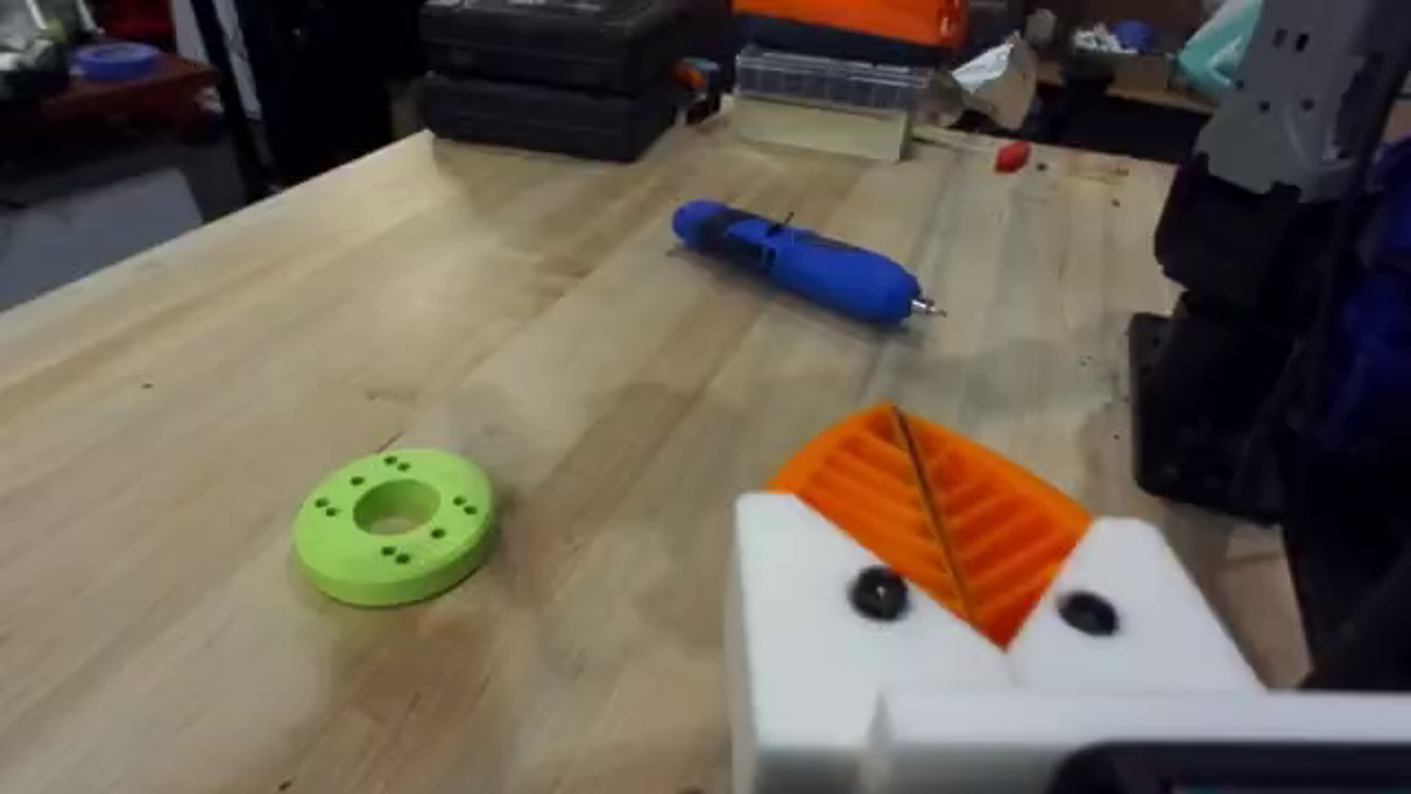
> Can you tell how far the small dark screw at 878,596 is from the camera?
A. 0.13 metres
B. 0.05 metres
C. 0.08 metres
A
> Can you tell how far the lime-green disc is from the camera?
A. 1.50 metres
B. 0.76 metres
C. 0.39 metres
C
> Measured side to side, is the lime-green disc larger than 0.061 metres?
A. Yes
B. No
A
